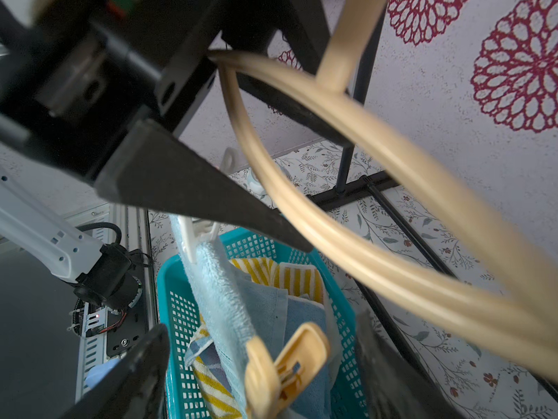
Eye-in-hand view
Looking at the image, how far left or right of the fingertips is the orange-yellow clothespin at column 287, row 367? right by 0.9 cm
